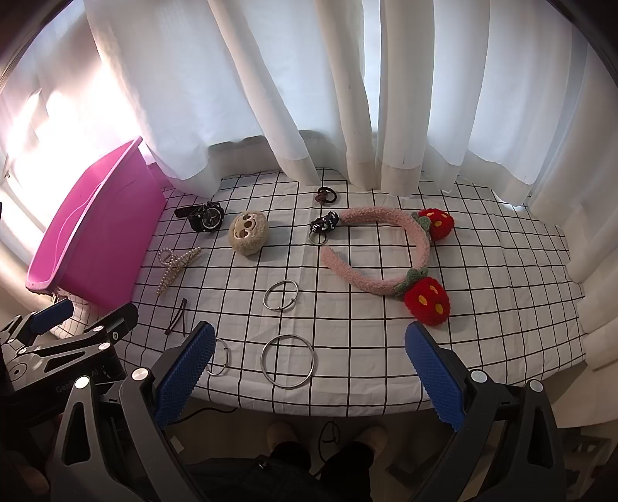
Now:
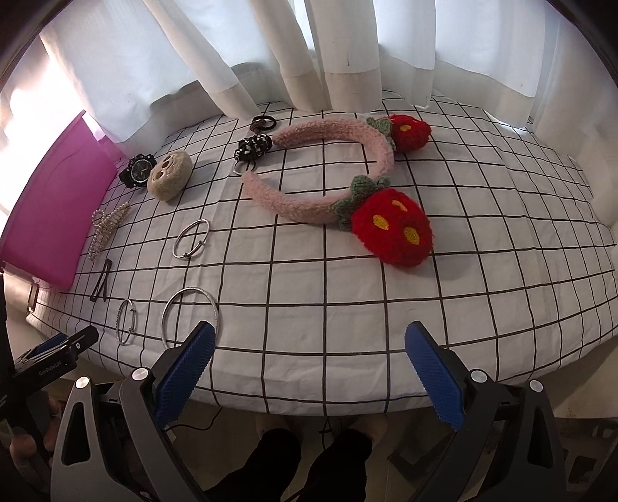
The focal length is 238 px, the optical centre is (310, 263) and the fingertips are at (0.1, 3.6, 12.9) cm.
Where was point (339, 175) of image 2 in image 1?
[390, 256]
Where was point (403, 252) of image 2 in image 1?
[433, 318]
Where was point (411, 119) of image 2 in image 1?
[442, 214]
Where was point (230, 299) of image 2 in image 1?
[322, 343]
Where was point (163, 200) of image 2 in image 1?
[244, 254]
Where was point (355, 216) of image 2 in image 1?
[407, 295]
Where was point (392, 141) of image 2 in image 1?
[429, 236]
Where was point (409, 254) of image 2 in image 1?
[436, 319]
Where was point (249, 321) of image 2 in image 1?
[337, 358]
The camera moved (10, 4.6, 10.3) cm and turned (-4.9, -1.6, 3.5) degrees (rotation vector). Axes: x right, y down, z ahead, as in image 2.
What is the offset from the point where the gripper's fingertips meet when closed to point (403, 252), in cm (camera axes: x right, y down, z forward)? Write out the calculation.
In image 1: (433, 318)
Lens distortion: too large to triangulate
Estimated depth ≈ 16.4 cm
Right of the camera ≈ 6.8 cm
Down from the camera ≈ -0.8 cm
From the fingertips = (right, down, depth) - fingertips = (6.8, -0.8, 16.4) - (0.1, 3.6, 12.9) = (6.7, -4.4, 3.5) cm
Between the fingers? no
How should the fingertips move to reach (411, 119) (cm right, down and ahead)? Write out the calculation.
In image 1: (442, 214)
Lens distortion: too large to triangulate
Estimated depth ≈ 21.7 cm
Right of the camera ≈ 11.5 cm
Down from the camera ≈ -16.5 cm
From the fingertips = (right, down, depth) - fingertips = (11.5, -16.5, 21.7) - (0.1, 3.6, 12.9) = (11.4, -20.1, 8.8) cm
Between the fingers? no
